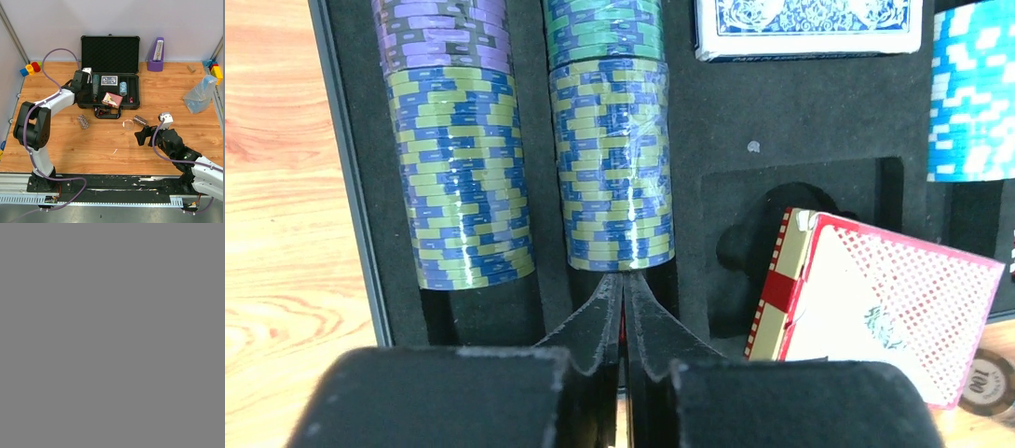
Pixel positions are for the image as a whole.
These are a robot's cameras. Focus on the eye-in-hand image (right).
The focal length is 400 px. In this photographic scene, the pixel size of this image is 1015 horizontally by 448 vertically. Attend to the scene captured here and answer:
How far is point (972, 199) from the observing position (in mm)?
193

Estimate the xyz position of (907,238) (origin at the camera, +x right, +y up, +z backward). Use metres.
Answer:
(0.106, -0.004, -0.151)

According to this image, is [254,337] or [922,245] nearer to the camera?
[922,245]

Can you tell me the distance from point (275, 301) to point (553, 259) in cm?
13.4

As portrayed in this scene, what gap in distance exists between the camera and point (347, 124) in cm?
12.6

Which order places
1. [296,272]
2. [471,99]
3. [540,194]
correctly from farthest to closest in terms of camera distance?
[296,272] → [540,194] → [471,99]

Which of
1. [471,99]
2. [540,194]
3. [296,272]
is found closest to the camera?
[471,99]

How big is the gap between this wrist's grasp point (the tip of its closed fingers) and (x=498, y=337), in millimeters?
63

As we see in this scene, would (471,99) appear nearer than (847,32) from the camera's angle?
Yes

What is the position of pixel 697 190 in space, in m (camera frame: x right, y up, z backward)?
(0.026, 0.014, -0.151)

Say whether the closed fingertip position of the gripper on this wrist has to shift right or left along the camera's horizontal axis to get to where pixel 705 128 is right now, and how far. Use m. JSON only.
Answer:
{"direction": "right", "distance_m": 0.030}

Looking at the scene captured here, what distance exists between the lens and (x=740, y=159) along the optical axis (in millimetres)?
153

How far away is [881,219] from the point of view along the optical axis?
181 millimetres

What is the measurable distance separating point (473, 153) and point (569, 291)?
0.06m

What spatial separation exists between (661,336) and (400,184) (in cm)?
10.1

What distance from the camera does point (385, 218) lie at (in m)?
0.13

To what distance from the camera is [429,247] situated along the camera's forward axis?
0.12 m

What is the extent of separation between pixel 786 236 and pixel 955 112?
8.6 cm

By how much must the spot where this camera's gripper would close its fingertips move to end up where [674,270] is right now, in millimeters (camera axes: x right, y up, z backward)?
(20, 1, -7)

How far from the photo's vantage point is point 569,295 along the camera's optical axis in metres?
0.15

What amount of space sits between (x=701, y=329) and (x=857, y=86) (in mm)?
114

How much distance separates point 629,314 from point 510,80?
0.08 m

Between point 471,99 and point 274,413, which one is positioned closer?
point 471,99

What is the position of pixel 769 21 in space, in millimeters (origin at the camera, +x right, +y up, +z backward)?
(50, 72, -140)

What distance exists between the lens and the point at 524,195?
13.7 centimetres

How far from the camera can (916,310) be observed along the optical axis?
0.15m

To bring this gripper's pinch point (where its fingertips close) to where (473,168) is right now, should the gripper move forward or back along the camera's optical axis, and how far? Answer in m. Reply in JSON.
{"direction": "back", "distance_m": 0.029}
